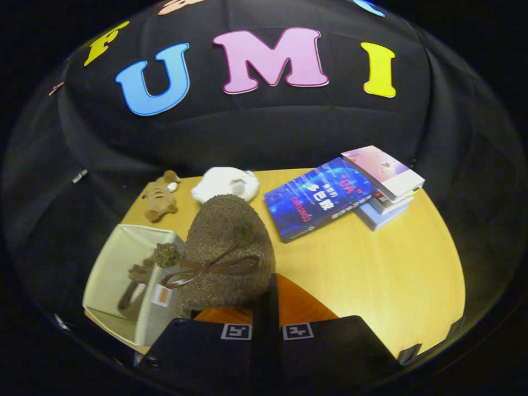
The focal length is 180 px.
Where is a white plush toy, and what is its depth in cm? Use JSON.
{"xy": [225, 184], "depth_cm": 47.3}
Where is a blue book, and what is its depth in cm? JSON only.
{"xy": [316, 198], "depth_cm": 44.1}
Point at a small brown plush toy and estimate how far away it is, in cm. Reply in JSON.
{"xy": [160, 198], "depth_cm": 55.6}
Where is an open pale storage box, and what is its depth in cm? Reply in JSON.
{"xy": [121, 273], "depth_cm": 29.9}
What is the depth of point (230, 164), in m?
0.73
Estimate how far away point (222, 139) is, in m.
0.64
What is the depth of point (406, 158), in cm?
70.8
